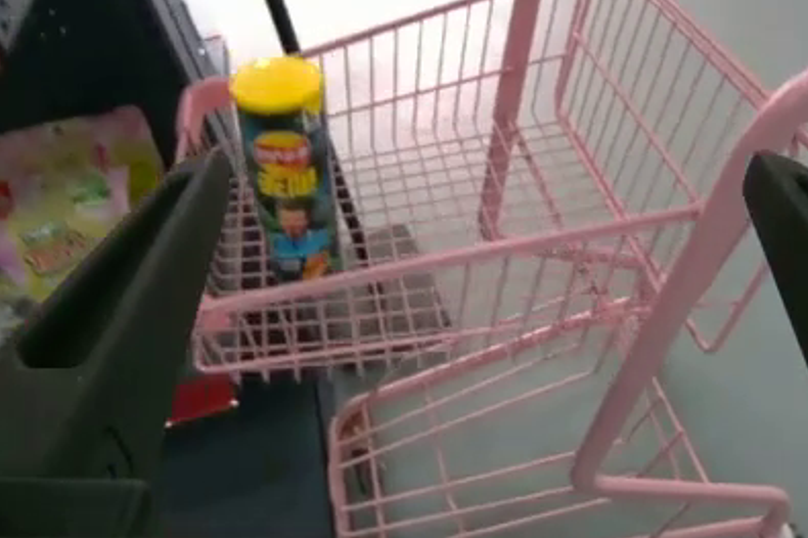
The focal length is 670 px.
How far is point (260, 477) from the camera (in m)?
1.00
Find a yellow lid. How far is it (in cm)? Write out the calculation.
Location: (277, 84)
Edge pixels: (230, 86), (322, 86)
Apparent size = 322 − 230 = 92 px
Actual size ≈ 6.8 cm
Depth = focal length × actual size ÷ apparent size = 670 × 6.8 ÷ 92 = 49.5 cm
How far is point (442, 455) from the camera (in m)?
1.06
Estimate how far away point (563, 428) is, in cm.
108.2
